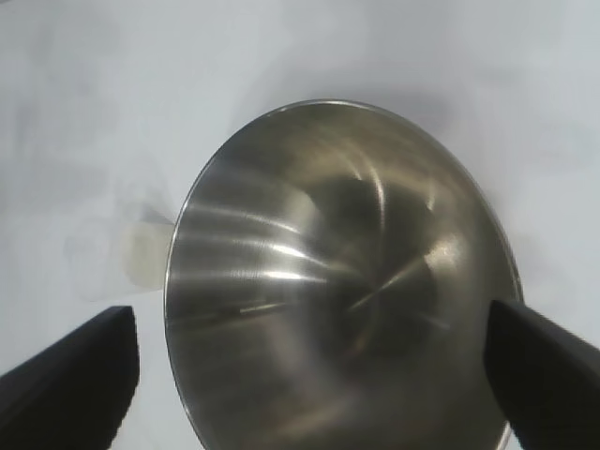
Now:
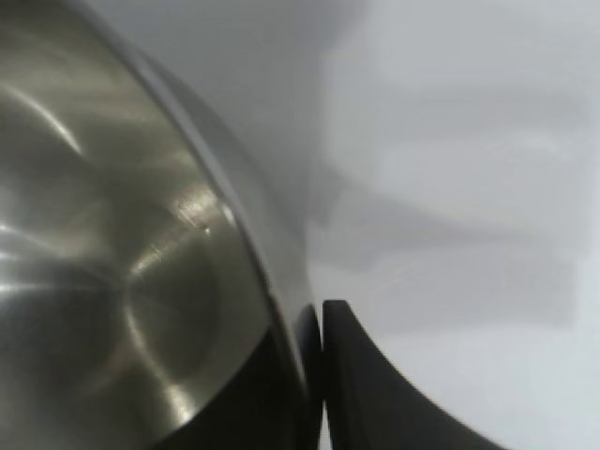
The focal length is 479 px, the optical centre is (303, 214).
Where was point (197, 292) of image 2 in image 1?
[400, 303]
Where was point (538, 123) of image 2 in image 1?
out of view
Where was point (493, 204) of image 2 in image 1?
[581, 260]
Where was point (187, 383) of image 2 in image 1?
[390, 357]
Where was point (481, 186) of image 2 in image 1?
[573, 249]
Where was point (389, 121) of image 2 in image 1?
[517, 213]
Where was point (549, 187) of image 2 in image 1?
out of view
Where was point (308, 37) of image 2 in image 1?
[470, 168]
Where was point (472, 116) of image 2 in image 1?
[566, 211]
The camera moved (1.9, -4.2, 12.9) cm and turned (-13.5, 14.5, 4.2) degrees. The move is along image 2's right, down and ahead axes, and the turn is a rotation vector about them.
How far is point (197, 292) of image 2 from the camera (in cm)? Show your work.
Match in image 1: (400, 303)
Lens distortion: small
With the camera's turn undone = (400, 303) rotated by (13.5, -14.5, -4.2) degrees = (278, 185)
Parallax in y = 185 - 292 = -107 px
Pixels from centre = 185 - 214 = -29 px
Depth = (focal length × move down - pixels from centre × move ahead) / parallax = (479 × (-4.2) - (-29) × 12.9) / (-107) = (-2011.8 - (-374.1)) / (-107) = -1637.7 / (-107) = 15.3 cm
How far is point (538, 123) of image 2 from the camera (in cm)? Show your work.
Match in image 1: out of view, so can't triangulate
Depth by eye ≈ 13.0 cm
